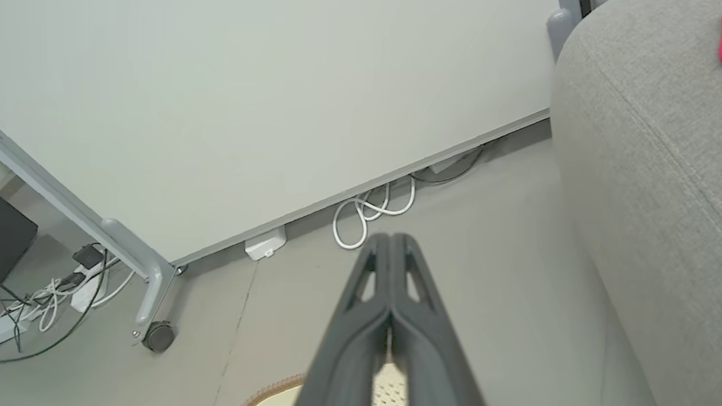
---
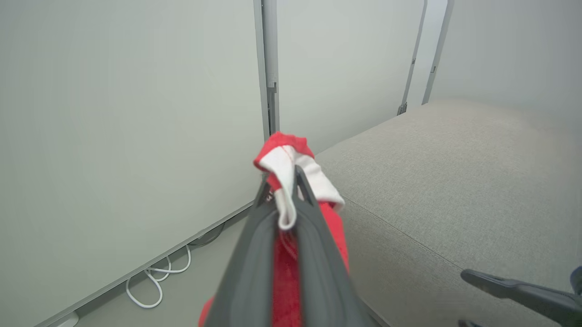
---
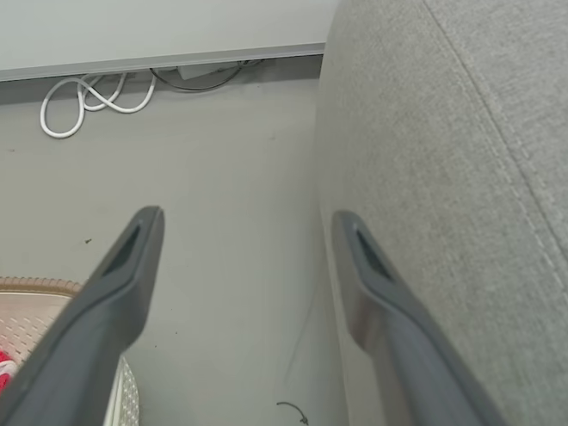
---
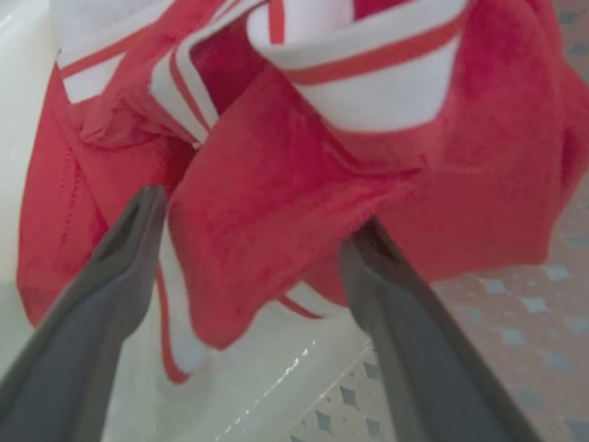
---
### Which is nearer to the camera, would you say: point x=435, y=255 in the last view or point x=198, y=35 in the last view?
Point x=198, y=35 in the last view.

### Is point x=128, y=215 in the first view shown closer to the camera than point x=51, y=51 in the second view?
No.

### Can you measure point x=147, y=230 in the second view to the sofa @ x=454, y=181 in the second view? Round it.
~0.77 metres.

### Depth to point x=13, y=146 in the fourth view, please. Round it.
~0.16 metres.

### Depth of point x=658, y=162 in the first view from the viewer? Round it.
~0.25 metres.

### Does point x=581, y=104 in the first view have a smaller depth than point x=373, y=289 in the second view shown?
Yes.

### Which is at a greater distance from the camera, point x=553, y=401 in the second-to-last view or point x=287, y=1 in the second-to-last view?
Point x=287, y=1 in the second-to-last view.

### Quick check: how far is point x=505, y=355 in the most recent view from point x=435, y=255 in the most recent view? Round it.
~0.04 metres.

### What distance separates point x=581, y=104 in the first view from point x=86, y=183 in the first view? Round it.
~0.89 metres.

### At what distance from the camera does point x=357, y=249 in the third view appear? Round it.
~0.09 metres.

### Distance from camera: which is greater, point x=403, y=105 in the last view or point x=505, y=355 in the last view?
Point x=505, y=355 in the last view.

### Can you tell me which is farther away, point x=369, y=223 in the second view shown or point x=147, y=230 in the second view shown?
Point x=147, y=230 in the second view shown.

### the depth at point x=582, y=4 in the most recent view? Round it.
~0.14 metres.

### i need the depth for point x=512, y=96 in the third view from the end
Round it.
~1.05 metres.

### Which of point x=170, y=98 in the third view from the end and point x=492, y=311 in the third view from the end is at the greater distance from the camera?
Point x=170, y=98 in the third view from the end.

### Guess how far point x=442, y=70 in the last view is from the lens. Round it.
~0.07 metres.

